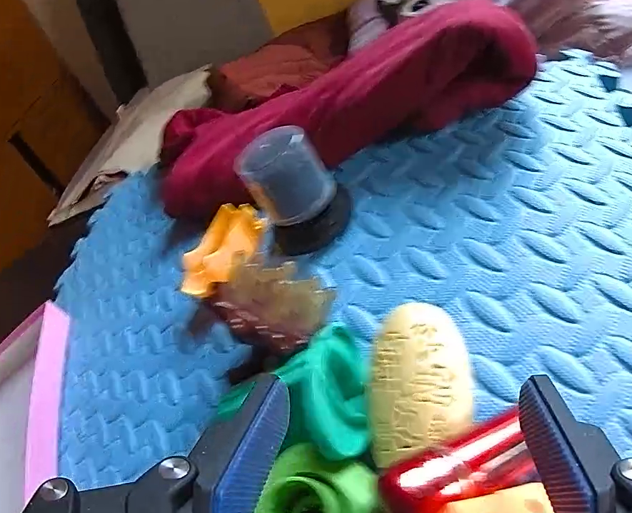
- What distance is point 77,451 from the camera at? Tell me briefly.
- Point 77,451 is at a depth of 0.260 metres.
- how far point 569,103 from point 596,505
Tell me briefly.
- distance from point 569,103 to point 596,505 is roughly 0.286 metres
- Tell me the distance from the camera to point 182,36. Tell me briefly.
- Along the camera's viewing axis, point 182,36 is 0.907 metres out.
- What's the camera-distance offset of point 323,13 beyond point 569,103? Answer in a sentence.
- How much farther point 323,13 is than point 569,103 from the camera: 0.540 metres.
- Where along the depth axis is point 372,434, counting from the camera? Tell me briefly.
- Point 372,434 appears at a camera distance of 0.160 metres.
- In three-dimensional space, how far apart are point 77,451 and point 182,36? Tell me briefly.
- Between point 77,451 and point 182,36, the distance is 0.926 metres.
